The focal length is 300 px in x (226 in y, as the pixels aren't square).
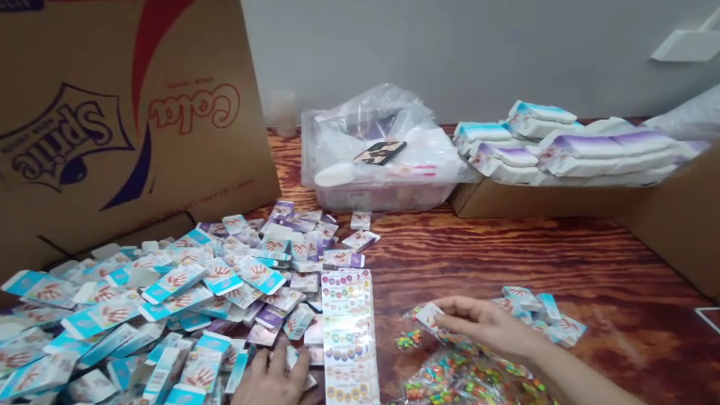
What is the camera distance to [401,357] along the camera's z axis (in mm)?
394

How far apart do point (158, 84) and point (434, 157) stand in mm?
483

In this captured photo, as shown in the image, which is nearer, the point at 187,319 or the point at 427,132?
the point at 187,319

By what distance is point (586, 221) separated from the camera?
759 millimetres

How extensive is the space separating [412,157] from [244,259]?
0.448 metres

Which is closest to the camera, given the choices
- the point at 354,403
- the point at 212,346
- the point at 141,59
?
the point at 354,403

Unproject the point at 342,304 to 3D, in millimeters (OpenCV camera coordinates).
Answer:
(-26, 206, 424)

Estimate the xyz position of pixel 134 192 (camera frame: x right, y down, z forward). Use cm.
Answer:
(-35.0, -2.1, 44.2)

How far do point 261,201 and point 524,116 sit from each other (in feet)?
2.005

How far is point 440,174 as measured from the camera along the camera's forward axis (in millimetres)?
646

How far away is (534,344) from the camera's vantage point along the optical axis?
291mm

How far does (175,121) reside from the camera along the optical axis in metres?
0.444

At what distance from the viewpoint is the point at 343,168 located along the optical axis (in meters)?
0.538

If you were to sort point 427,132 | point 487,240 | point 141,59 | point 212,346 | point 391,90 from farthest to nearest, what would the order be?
point 391,90 > point 427,132 > point 487,240 > point 141,59 > point 212,346

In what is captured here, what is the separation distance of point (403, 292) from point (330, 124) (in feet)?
1.861

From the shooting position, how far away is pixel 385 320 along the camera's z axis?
1.481ft

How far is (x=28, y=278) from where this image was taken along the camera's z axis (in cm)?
34.1

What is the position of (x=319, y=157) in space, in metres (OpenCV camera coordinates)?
(-0.089, -0.125, 0.671)

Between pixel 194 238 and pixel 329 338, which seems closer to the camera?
pixel 329 338

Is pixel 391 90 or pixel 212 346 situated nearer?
pixel 212 346

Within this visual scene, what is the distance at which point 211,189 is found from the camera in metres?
0.553

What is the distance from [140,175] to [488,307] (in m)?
0.542

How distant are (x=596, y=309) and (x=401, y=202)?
0.447m
